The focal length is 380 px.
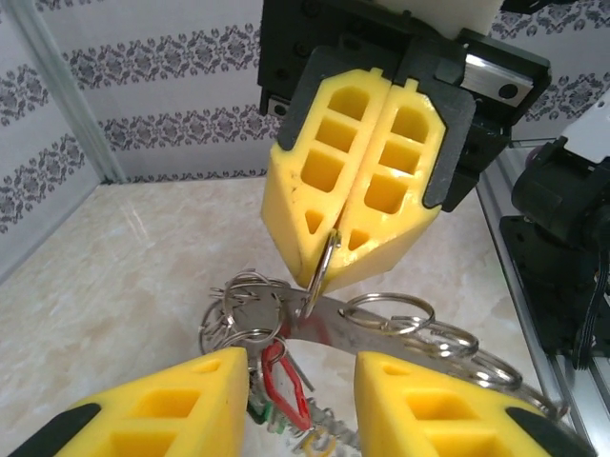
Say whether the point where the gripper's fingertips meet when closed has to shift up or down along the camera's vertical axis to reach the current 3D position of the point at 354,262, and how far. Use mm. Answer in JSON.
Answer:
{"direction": "up", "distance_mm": 26}

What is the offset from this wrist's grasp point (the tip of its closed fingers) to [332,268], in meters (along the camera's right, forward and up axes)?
(0.008, 0.006, 0.025)

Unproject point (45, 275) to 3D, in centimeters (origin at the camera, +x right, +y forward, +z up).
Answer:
(-38.6, 56.6, -6.7)

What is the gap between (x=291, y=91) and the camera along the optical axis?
152 millimetres

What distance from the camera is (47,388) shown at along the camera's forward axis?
409 millimetres

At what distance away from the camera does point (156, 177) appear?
0.832 metres

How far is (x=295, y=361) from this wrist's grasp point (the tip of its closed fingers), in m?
0.310

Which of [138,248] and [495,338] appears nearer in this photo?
[495,338]

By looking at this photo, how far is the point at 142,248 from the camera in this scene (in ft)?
1.905

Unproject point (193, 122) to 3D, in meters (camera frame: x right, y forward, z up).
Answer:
(-0.204, 0.728, 0.213)

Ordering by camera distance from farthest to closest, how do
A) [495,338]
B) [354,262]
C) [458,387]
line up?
[495,338], [354,262], [458,387]

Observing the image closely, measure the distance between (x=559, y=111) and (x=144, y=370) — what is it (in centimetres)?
70.6

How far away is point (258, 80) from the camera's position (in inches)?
6.00

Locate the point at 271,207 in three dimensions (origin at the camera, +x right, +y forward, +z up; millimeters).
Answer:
(-8, 113, 7)

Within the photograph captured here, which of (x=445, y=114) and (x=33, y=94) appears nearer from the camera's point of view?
(x=445, y=114)

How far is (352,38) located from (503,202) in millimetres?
487

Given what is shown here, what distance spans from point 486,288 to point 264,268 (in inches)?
10.60

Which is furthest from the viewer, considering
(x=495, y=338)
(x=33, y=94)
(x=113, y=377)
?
(x=33, y=94)

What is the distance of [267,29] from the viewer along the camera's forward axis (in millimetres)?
133

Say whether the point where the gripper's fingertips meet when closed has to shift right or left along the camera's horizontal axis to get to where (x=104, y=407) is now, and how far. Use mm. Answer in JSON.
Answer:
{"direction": "left", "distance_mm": 34}

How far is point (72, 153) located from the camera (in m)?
0.751

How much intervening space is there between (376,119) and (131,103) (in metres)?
0.741

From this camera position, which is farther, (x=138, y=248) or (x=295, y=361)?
(x=138, y=248)

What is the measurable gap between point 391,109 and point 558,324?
14.24 inches

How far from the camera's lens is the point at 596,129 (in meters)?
0.306

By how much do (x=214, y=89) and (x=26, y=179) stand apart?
36.8 centimetres

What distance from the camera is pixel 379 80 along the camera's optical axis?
11.3 cm
